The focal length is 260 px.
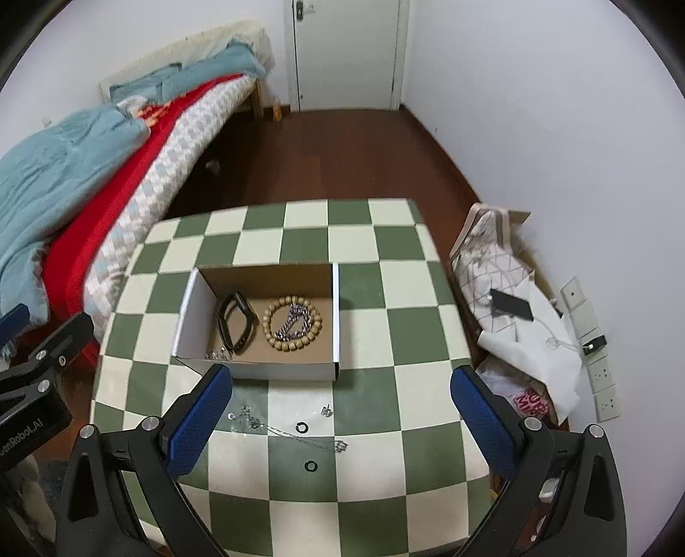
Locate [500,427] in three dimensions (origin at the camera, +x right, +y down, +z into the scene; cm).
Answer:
(5.1, 4.4, 6.5)

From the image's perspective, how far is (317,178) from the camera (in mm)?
1265

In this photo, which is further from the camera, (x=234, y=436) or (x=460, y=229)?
(x=460, y=229)

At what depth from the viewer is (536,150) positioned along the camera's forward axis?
629mm

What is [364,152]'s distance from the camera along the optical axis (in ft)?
4.689

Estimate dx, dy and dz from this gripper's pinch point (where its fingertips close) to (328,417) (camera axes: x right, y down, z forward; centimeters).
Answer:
(-1.5, 10.7, 14.8)

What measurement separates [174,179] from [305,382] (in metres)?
0.684

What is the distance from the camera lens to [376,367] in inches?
12.22

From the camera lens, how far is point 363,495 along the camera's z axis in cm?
22.7

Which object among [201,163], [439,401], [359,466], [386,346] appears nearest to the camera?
[359,466]

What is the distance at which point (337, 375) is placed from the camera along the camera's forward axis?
11.18 inches

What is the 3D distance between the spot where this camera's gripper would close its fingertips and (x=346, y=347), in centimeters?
19.9

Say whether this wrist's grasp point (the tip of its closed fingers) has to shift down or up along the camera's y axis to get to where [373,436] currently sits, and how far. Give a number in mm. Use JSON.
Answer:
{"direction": "down", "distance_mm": 127}

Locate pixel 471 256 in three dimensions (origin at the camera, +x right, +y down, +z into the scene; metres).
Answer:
(0.386, -0.102, 0.708)

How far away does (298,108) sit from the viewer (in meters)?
1.843

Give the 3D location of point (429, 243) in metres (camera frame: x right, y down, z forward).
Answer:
(0.149, -0.080, 0.421)

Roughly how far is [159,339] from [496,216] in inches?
34.24

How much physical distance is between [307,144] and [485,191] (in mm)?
1102

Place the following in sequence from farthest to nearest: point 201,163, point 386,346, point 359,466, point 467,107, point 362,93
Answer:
1. point 362,93
2. point 201,163
3. point 467,107
4. point 386,346
5. point 359,466

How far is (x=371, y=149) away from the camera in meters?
1.461

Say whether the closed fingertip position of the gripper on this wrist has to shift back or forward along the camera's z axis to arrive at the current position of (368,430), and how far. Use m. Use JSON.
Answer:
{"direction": "forward", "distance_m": 0.140}

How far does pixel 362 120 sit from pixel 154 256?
6.275 feet

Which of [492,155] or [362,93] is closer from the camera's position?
[492,155]

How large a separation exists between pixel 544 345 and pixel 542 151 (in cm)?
63.5

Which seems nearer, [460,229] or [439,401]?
[439,401]

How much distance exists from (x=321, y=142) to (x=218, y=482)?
173.3 cm

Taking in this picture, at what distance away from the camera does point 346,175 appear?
128.2 centimetres
